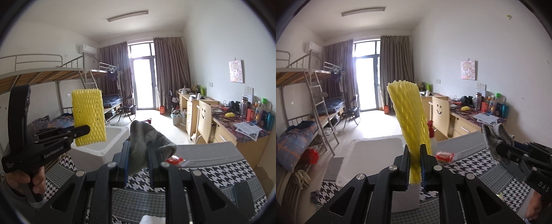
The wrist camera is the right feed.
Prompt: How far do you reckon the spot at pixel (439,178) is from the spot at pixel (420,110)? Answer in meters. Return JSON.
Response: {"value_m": 0.074}

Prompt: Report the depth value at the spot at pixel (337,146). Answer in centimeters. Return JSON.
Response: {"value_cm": 161.0}

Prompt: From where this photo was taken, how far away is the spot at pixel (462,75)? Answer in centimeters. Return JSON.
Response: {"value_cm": 149.8}

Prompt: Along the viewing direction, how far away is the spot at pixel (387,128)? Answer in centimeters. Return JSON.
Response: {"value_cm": 239.2}

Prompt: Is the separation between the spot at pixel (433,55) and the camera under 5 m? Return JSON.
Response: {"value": true}

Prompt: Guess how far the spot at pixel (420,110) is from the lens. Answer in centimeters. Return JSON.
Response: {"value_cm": 12.0}

